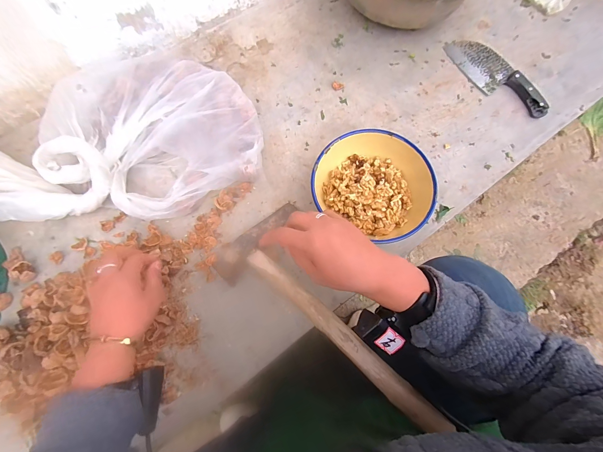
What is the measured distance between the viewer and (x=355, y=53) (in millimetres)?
606

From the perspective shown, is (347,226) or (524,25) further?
(524,25)

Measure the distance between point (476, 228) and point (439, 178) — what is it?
14.48 inches

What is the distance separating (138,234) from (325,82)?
1.570ft

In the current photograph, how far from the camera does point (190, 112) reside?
48.8 centimetres

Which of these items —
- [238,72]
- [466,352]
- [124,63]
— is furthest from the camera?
[238,72]

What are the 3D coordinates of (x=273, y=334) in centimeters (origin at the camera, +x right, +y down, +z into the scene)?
(-4.5, 17.6, 44.0)

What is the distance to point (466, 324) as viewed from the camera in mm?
268

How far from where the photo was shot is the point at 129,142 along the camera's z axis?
0.47 m

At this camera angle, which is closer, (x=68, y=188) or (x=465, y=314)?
(x=465, y=314)

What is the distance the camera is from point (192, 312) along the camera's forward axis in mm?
446

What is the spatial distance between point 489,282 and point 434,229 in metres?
0.17

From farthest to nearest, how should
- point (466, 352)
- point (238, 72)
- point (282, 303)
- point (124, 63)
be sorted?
point (238, 72) > point (124, 63) > point (282, 303) > point (466, 352)

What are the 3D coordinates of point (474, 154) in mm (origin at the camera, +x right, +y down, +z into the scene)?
(346, -143, 545)

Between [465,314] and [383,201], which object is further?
[383,201]

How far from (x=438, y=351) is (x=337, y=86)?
20.49 inches

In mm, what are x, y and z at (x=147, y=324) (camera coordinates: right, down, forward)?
(-196, 125, 347)

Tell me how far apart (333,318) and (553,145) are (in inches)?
39.00

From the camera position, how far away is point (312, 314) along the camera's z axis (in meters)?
0.39

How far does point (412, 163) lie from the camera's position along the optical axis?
1.506 ft

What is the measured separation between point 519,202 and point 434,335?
30.84 inches

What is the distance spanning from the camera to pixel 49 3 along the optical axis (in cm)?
43.2

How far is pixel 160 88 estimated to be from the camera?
1.615ft
